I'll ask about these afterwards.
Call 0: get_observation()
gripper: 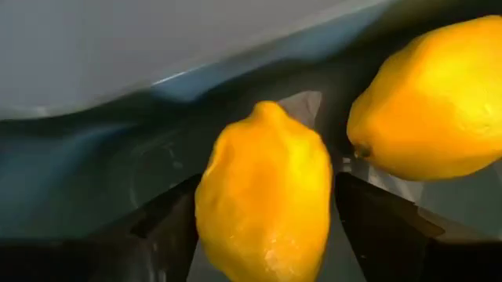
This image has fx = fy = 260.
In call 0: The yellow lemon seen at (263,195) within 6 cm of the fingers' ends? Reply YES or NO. YES
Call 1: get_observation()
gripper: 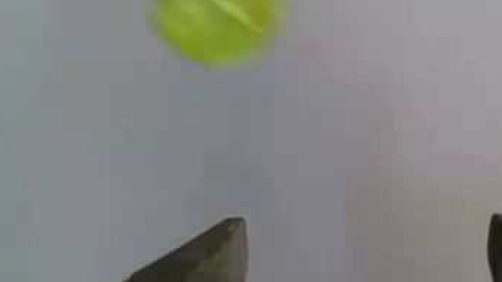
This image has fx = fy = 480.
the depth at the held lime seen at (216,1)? Approximately 16.9 cm
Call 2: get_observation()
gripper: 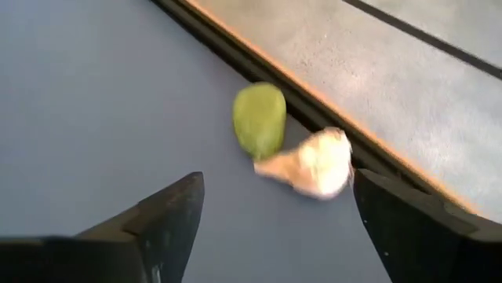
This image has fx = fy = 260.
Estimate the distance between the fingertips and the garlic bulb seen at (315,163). Approximately 7.4 cm
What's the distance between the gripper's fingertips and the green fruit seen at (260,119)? Approximately 9.4 cm
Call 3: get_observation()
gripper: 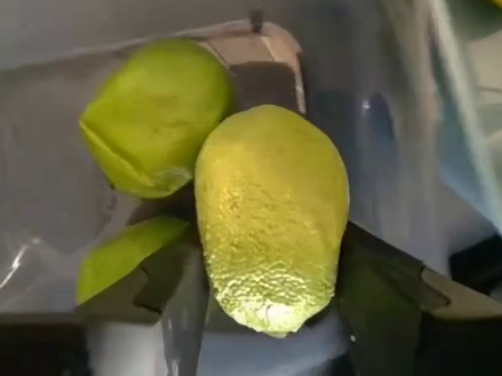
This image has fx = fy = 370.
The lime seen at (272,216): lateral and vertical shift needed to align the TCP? 0.2 cm to the left / 1.6 cm up
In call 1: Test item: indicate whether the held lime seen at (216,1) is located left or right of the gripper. Left
